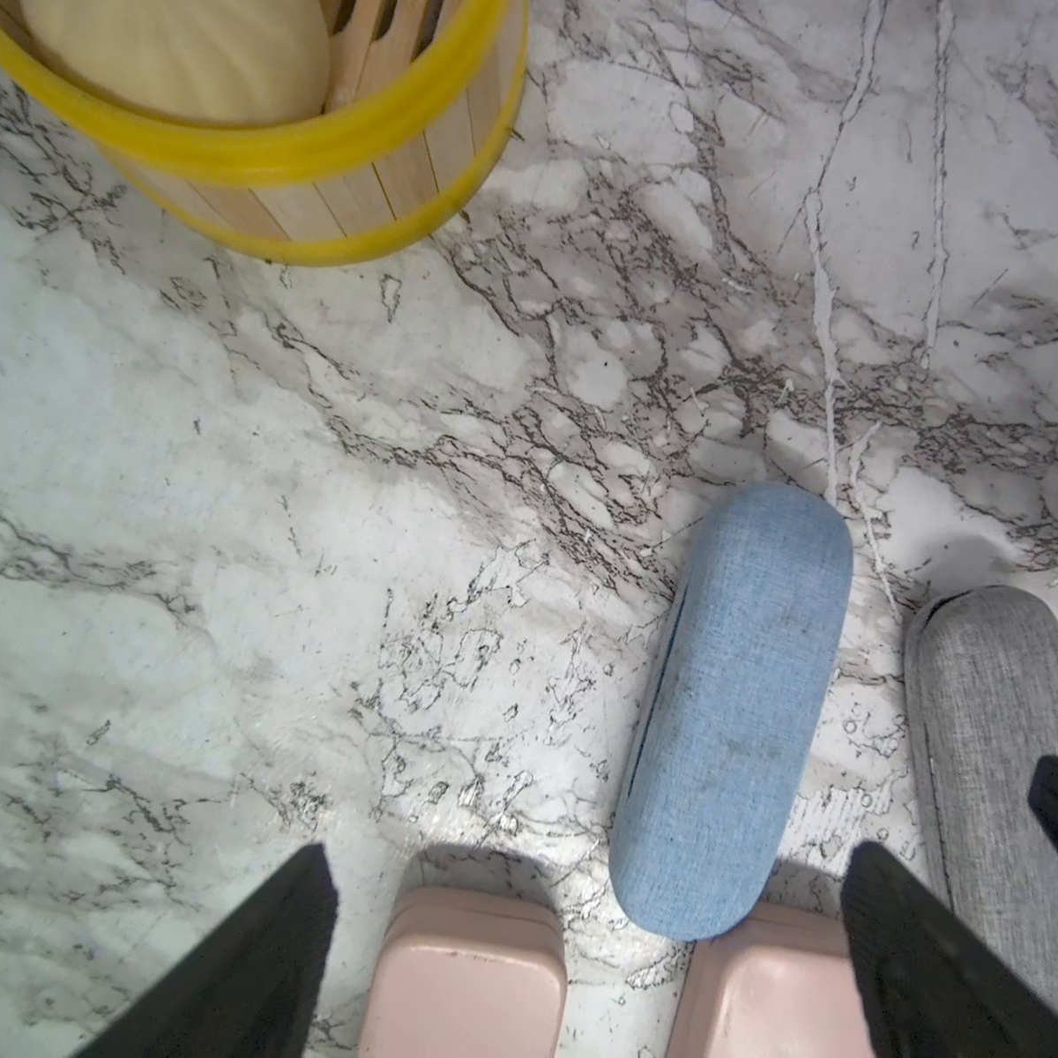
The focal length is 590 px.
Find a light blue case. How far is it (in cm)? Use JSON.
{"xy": [737, 689], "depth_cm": 20.1}
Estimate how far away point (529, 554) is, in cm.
22.8
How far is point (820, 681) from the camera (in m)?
0.210
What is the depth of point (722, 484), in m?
0.235
